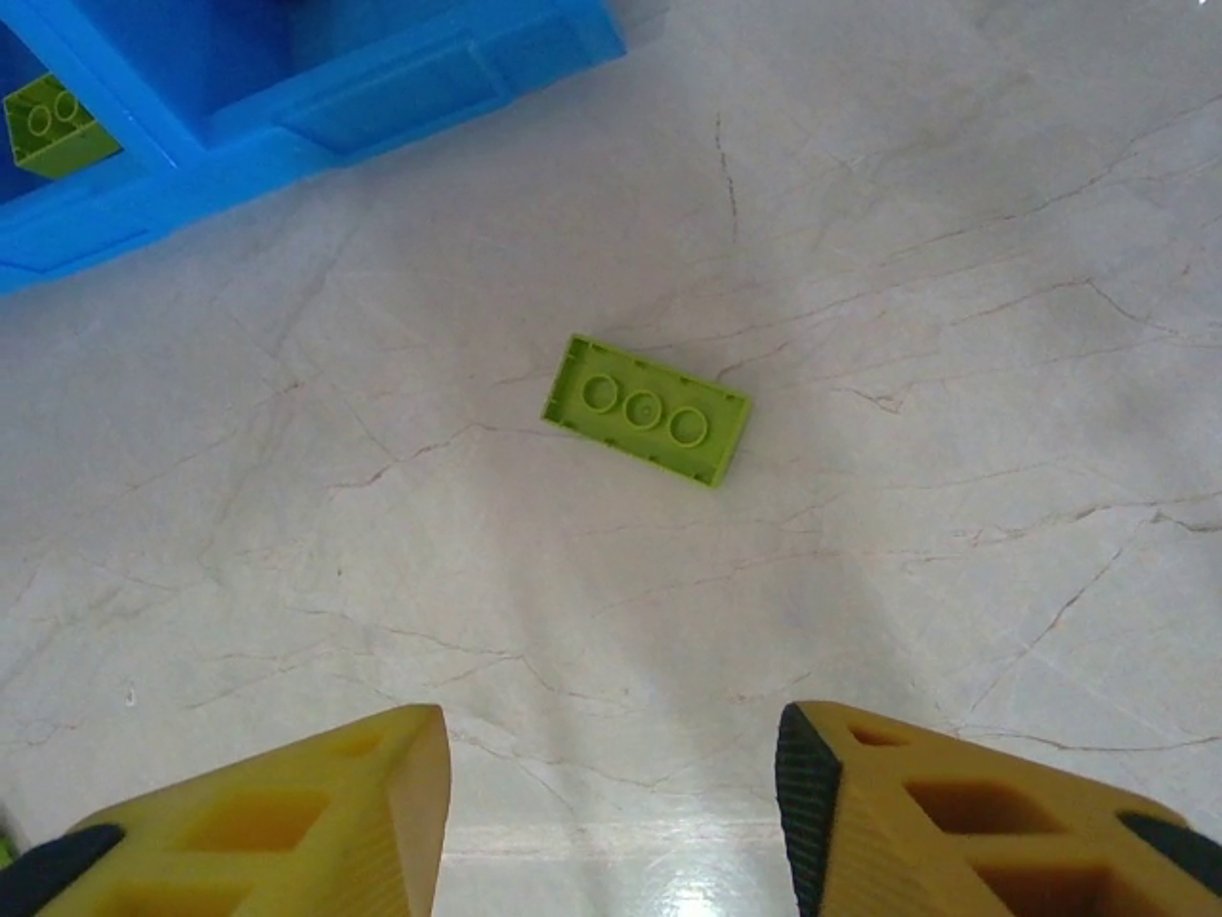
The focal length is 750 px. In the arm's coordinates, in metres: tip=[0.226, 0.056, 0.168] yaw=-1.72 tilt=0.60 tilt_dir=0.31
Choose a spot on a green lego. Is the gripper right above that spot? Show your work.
Green lego: at (648, 409)
Spot straight below the gripper: (754, 602)
Offset right in the picture ≈ -0.033 m
Offset up in the picture ≈ 0.064 m
Picture right, in the arm's axes = (cos(yaw), sin(yaw)) = (cos(-1.72), sin(-1.72)) = (-0.149, -0.989)
Picture up, in the arm's axes = (-sin(yaw), cos(yaw)) = (0.989, -0.149)
Move = offset right * picture right + offset up * picture up = -0.033 * (-0.149, -0.989) + 0.064 * (0.989, -0.149) = (0.068, 0.023) m
Goal = tip + move = (0.226, 0.056) + (0.068, 0.023) = (0.294, 0.079) m
Distance to move = sqrt(0.068^2 + 0.023^2) = 0.072 m
Lined up (within 0.02 m)? 0.072 >= 0.02, so no
